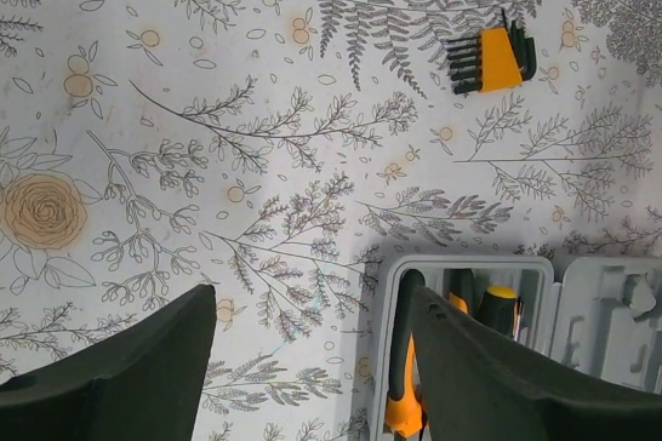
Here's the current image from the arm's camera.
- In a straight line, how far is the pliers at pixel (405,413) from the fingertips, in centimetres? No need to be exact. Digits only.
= 18
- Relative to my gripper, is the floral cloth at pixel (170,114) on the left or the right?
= left
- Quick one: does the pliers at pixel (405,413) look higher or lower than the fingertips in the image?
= lower
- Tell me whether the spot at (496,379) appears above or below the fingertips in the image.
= below
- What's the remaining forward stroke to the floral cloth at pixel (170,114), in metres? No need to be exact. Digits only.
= 0.12
